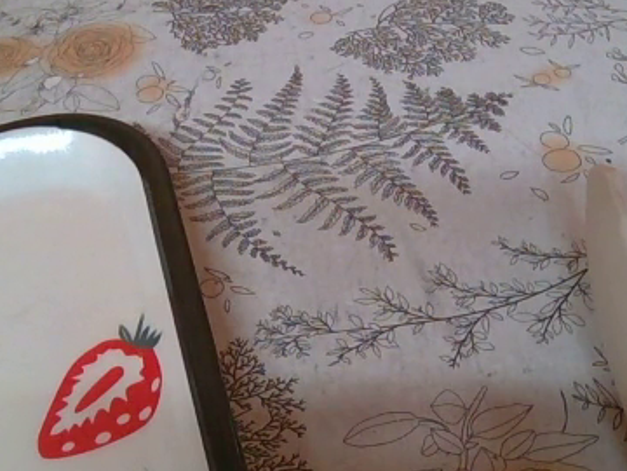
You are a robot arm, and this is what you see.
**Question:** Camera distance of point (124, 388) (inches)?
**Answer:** 7.1 inches

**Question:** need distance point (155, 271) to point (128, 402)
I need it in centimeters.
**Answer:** 3.9 centimeters

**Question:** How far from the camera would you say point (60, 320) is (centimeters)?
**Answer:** 19.5 centimeters

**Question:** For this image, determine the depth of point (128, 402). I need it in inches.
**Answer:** 7.0 inches

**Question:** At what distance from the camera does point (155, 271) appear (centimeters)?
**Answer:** 19.7 centimeters

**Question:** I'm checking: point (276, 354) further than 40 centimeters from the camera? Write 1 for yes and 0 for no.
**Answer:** 0

